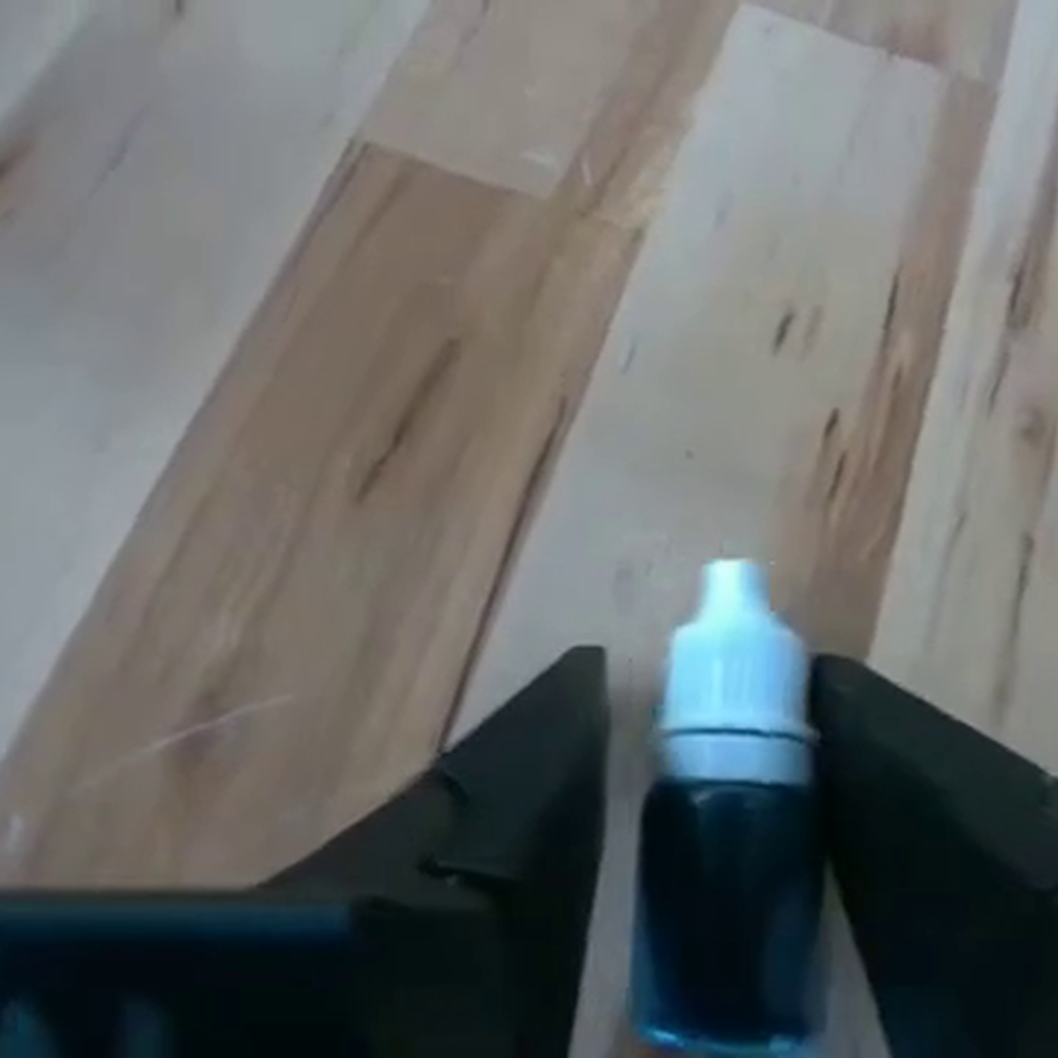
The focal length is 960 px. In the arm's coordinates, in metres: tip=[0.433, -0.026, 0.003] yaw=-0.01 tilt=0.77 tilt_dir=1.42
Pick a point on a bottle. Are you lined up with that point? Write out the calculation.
Bottle: pixel (730, 877)
Where the gripper would land if lowered vertically: (724, 703)
Error right in the picture ≈ -0.005 m
Error up in the picture ≈ -0.021 m
Picture right, in the arm's axes = (cos(yaw), sin(yaw)) = (cos(-0.01), sin(-0.01)) = (1.000, -0.010)
Picture up, in the arm's axes = (-sin(yaw), cos(yaw)) = (0.010, 1.000)
Move = error right · picture right + error up · picture up = -0.005 · (1.000, -0.010) + (-0.021) · (0.010, 1.000) = (-0.005, -0.021) m
Goal = tip + move = (0.433, -0.026) + (-0.005, -0.021) = (0.428, -0.047) m
Length of the move = √((-0.005)² + (-0.021)²) = 0.022 m
Lined up (within 0.02 m)? 0.022 ≥ 0.02, so no
